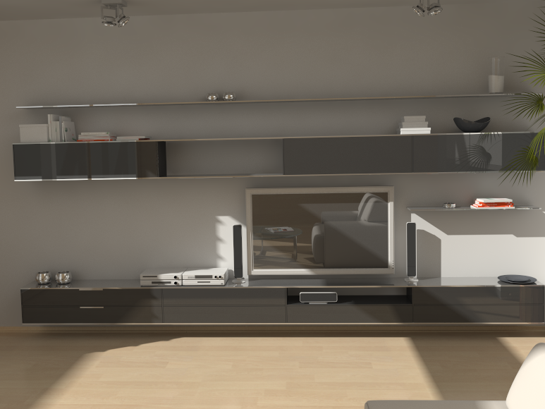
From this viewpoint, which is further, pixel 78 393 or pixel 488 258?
pixel 488 258

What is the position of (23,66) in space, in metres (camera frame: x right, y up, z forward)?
(-2.13, 1.18, 5.28)

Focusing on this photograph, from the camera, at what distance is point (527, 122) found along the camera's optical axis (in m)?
5.12

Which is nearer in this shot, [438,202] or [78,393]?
[78,393]

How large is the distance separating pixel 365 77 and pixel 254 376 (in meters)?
2.53

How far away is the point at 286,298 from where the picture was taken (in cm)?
507

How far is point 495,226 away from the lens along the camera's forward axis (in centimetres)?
522

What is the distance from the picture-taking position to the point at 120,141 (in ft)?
16.4

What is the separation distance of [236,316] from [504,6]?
3310 millimetres

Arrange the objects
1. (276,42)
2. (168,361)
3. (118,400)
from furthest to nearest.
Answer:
(276,42), (168,361), (118,400)

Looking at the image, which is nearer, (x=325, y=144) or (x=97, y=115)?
(x=325, y=144)

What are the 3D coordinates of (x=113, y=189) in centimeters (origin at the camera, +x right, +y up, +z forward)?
(-137, 13, 535)

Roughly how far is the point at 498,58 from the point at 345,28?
1228 mm

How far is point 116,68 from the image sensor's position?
524cm

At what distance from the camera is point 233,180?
17.4ft

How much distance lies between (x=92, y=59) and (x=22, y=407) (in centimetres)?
282

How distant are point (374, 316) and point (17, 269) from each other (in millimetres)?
3101

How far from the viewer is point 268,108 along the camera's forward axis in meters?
5.21

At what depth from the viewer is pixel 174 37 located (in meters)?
5.19

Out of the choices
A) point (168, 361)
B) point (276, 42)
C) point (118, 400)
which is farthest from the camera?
point (276, 42)

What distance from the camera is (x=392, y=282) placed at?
5.13 m

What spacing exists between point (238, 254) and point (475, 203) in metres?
1.98

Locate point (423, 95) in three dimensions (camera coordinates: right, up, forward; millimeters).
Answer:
(1238, 895, 5137)
